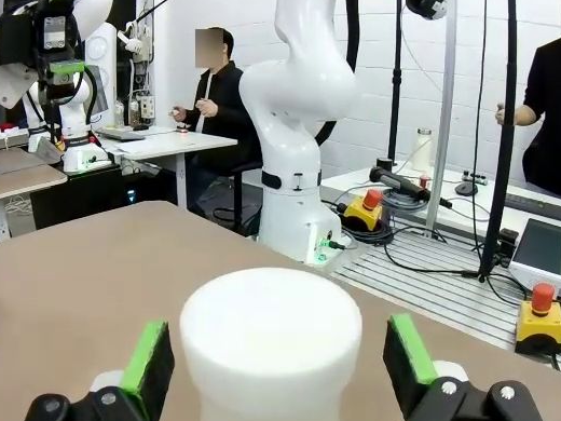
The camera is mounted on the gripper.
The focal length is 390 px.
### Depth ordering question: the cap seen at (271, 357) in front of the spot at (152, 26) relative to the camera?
Yep

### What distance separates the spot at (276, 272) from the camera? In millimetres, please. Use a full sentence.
The distance between the lens and the spot at (276, 272) is 128 mm.

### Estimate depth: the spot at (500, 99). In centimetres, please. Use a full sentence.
The camera is separated from the spot at (500, 99) by 211.7 cm.

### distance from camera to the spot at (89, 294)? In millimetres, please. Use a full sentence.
The camera sees the spot at (89, 294) at a depth of 412 mm.

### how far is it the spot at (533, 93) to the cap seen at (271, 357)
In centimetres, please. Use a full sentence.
The vector from the spot at (533, 93) to the cap seen at (271, 357) has a length of 171.6 cm.

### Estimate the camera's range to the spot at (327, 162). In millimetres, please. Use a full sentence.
The spot at (327, 162) is at a depth of 3209 mm.

